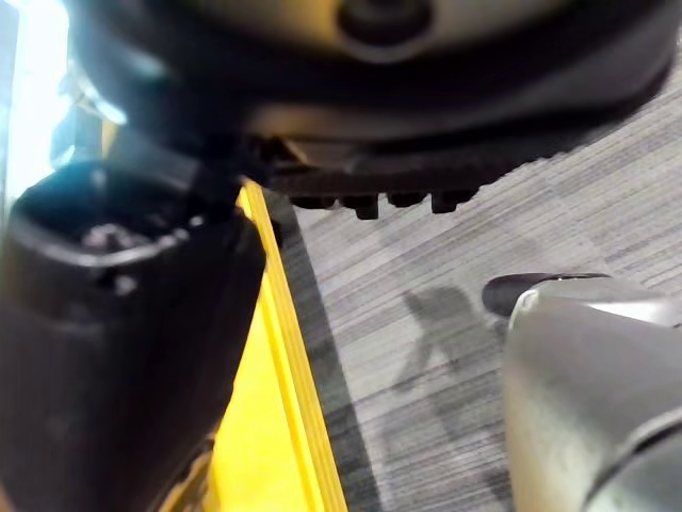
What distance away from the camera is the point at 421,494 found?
2.019 ft

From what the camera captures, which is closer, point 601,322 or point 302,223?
point 601,322

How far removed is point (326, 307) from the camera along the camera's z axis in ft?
2.441

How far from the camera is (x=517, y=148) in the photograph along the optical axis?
6.0 cm

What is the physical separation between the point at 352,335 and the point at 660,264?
551 millimetres

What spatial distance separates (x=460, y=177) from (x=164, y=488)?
0.090 meters

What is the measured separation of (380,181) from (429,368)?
62.7cm

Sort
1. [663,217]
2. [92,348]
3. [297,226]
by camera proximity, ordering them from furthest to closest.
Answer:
[297,226] → [663,217] → [92,348]

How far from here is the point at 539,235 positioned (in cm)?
58.5

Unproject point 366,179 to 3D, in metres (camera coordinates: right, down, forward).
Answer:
(0.004, -0.017, 0.068)

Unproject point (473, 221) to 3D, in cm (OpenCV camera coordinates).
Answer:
(24.6, -7.9, 63.5)

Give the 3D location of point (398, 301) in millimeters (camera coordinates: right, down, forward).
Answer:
(104, 84, 677)

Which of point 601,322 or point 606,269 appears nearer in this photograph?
point 601,322

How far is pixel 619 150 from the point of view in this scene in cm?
55.4

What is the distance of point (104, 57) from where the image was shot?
0.043 meters

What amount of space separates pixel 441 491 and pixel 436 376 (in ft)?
0.677

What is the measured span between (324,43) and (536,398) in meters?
0.124

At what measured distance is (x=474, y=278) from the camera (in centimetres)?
62.0

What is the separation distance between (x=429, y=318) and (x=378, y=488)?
0.352 m

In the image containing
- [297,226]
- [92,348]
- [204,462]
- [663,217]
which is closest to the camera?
[92,348]

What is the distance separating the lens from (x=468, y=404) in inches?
23.62

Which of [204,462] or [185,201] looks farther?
[204,462]

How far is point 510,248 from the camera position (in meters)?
0.601
